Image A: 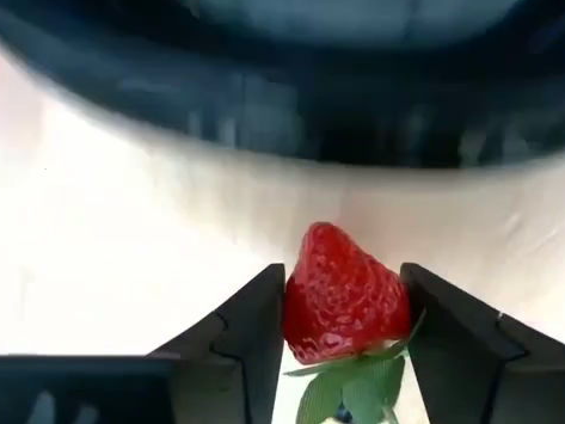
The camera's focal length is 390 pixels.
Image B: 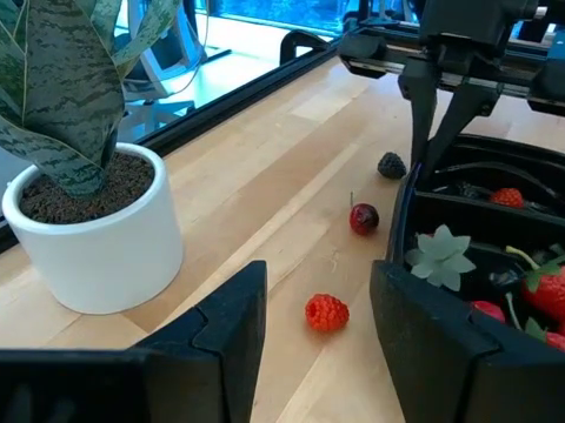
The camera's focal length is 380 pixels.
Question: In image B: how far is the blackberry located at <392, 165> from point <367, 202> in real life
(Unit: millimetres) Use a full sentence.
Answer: As the crow flies, point <367, 202> to the blackberry located at <392, 165> is 51 mm.

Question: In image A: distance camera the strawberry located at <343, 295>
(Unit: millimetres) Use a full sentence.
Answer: In camera coordinates, the strawberry located at <343, 295> has a depth of 87 mm.

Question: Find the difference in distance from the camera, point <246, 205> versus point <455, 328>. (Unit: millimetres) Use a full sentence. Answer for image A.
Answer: Point <246, 205> sits deeper in the scene than point <455, 328>, by 49 mm.

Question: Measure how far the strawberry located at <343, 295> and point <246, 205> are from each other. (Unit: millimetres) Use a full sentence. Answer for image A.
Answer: The distance separating the strawberry located at <343, 295> and point <246, 205> is roughly 45 mm.

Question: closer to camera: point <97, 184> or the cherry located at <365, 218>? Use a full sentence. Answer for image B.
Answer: Between point <97, 184> and the cherry located at <365, 218>, the lens is nearest to point <97, 184>.

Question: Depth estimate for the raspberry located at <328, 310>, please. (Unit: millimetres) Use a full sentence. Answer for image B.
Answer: The photo places the raspberry located at <328, 310> at a depth of 230 mm.

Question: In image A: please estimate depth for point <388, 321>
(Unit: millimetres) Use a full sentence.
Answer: Point <388, 321> sits 85 mm from the camera.

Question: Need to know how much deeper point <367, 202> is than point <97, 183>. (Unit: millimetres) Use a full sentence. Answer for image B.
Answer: Point <367, 202> is farther from the camera than point <97, 183> by 111 mm.

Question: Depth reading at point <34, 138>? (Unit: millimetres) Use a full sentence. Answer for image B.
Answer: The range from the camera to point <34, 138> is 178 mm.

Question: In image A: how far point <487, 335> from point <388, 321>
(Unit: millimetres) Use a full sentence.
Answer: The vector from point <487, 335> to point <388, 321> has a length of 24 mm.

